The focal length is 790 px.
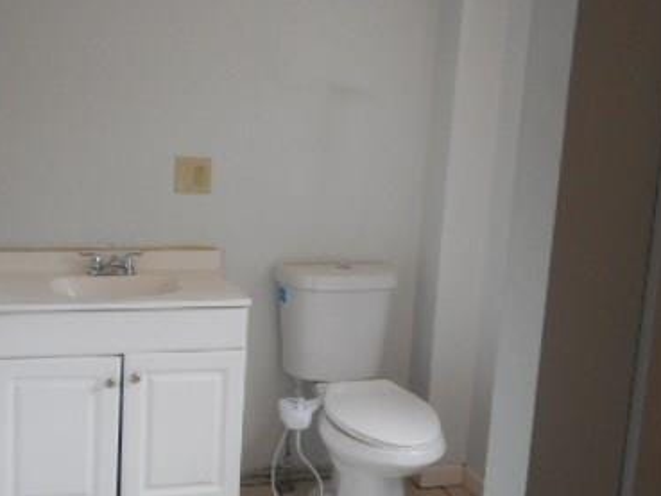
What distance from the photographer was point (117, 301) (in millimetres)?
2334

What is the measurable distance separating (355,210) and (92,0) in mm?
1186

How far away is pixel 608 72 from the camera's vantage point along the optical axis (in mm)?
723

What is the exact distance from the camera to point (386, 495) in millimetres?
2556

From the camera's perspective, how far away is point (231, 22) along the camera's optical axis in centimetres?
273

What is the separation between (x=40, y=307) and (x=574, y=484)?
180cm

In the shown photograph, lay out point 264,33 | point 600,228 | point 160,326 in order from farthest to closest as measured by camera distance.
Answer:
1. point 264,33
2. point 160,326
3. point 600,228

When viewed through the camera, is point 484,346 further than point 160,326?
Yes

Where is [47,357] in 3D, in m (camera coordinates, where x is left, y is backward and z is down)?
(0.83, -2.26, 0.32)

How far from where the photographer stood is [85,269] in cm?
263

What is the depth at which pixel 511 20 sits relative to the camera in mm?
2842

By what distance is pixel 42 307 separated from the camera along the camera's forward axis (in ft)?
7.32

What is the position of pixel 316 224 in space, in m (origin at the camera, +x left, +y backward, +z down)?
(0.06, -2.95, -0.09)

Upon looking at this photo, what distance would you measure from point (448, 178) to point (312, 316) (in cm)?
71

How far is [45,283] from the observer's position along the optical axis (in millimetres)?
2478

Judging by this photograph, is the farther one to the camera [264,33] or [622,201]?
[264,33]

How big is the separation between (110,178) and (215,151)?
15.0 inches

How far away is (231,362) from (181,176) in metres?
0.71

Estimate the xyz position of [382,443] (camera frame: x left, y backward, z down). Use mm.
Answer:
(-154, -2376, 585)

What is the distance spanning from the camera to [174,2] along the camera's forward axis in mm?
2655

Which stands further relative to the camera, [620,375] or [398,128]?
[398,128]

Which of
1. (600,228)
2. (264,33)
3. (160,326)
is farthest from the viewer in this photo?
(264,33)

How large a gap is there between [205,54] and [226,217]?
22.6 inches
